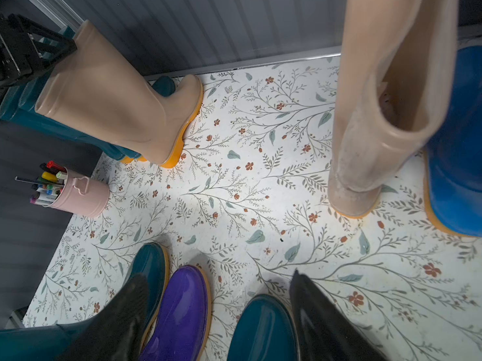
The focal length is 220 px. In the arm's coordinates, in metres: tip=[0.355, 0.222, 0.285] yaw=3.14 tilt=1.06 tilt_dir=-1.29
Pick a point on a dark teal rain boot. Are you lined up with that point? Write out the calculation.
Dark teal rain boot: pixel (263, 339)
Spot straight below the gripper: (310, 297)
Error right in the image ≈ -0.057 m
Error up in the image ≈ -0.043 m
Image right, in the arm's axes = (cos(yaw), sin(yaw)) = (cos(3.14), sin(3.14)) = (-1.000, 0.002)
Image up, in the arm's axes = (-sin(yaw), cos(yaw)) = (-0.002, -1.000)
Move = error right * image right + error up * image up = -0.057 * (-1.000, 0.002) + (-0.043) * (-0.002, -1.000) = (0.057, 0.043) m
Target = tip + move = (0.355, 0.222) + (0.057, 0.043) = (0.412, 0.265) m
Distance to move = sqrt(0.057^2 + 0.043^2) = 0.071 m
Lined up (within 0.02 m)? 0.071 >= 0.02, so no
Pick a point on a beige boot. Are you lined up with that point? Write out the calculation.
Beige boot: pixel (98, 96)
Spot straight below the gripper: (310, 297)
Error right in the image ≈ -0.259 m
Error up in the image ≈ 0.269 m
Image right, in the arm's axes = (cos(yaw), sin(yaw)) = (cos(3.14), sin(3.14)) = (-1.000, 0.002)
Image up, in the arm's axes = (-sin(yaw), cos(yaw)) = (-0.002, -1.000)
Move = error right * image right + error up * image up = -0.259 * (-1.000, 0.002) + 0.269 * (-0.002, -1.000) = (0.258, -0.270) m
Target = tip + move = (0.355, 0.222) + (0.258, -0.270) = (0.613, -0.048) m
Distance to move = sqrt(0.258^2 + (-0.270)^2) = 0.373 m
Lined up (within 0.02 m)? 0.373 >= 0.02, so no
